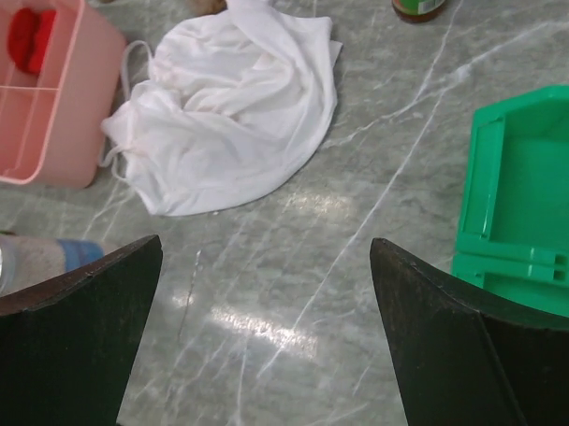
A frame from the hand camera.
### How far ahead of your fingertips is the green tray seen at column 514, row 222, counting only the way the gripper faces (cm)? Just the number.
10

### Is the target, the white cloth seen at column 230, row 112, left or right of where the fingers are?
left

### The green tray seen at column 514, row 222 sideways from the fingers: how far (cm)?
right: 20

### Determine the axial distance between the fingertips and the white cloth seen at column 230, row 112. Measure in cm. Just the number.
24

